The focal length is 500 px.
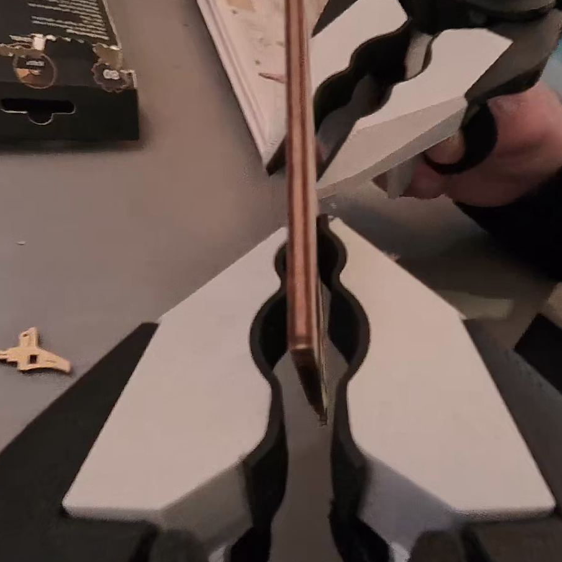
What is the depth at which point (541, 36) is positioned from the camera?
0.621ft

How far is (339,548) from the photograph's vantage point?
21.8 centimetres

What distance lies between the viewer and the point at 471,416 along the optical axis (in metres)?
0.074

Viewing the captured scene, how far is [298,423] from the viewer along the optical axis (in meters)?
0.238

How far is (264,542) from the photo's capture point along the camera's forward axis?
20.7 centimetres

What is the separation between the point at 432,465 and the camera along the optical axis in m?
0.068

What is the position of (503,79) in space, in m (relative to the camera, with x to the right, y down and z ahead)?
(0.081, -0.073, 0.176)

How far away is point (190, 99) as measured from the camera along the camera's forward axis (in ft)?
1.005

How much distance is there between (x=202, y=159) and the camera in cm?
28.8

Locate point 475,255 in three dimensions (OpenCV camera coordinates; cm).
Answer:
(14.0, -1.8, 34.9)

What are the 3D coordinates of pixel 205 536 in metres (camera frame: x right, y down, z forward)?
(-0.010, 0.035, 0.069)

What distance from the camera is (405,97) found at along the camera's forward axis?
0.173 meters
